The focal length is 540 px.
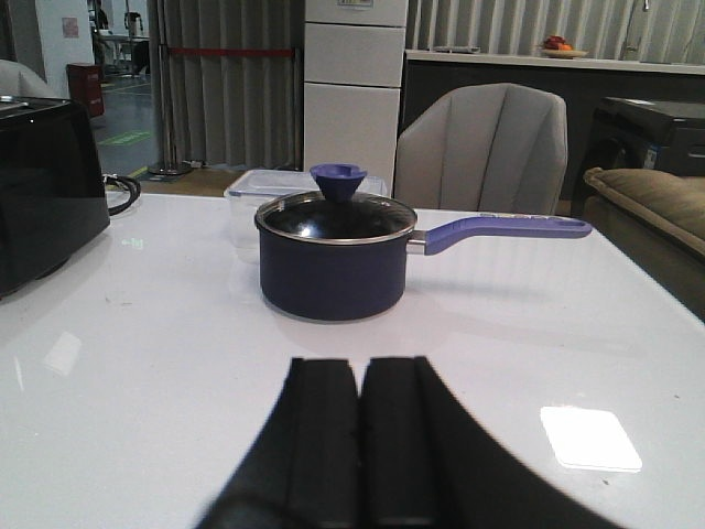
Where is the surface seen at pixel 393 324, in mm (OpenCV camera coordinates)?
(45, 73, 547)

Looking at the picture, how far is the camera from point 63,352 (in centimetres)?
47.1

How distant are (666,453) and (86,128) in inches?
26.52

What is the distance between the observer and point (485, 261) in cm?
71.8

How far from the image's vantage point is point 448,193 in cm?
162.6

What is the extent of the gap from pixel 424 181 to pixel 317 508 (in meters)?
1.568

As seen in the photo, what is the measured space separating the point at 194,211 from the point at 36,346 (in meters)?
0.403

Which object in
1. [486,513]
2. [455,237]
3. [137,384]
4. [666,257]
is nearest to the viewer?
[486,513]

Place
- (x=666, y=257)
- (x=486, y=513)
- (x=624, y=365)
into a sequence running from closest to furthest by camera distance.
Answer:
(x=486, y=513), (x=624, y=365), (x=666, y=257)

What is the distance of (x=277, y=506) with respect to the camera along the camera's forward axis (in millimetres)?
72

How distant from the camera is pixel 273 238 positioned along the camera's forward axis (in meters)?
0.526

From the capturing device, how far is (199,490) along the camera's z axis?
0.338 metres

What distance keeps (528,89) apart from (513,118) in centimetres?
8.7

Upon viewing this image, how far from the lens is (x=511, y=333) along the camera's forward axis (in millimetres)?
543

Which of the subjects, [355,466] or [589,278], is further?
[589,278]

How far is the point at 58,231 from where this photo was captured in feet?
2.000

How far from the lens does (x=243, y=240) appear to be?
71.8 centimetres

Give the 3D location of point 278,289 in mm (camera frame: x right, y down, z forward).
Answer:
(-72, 38, 551)

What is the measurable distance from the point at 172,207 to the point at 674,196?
1.205 metres

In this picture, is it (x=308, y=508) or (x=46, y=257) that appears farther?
(x=46, y=257)

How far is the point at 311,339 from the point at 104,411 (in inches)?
7.21

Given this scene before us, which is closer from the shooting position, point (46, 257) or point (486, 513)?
point (486, 513)

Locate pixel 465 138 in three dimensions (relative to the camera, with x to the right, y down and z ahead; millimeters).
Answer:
(341, -332, 1592)
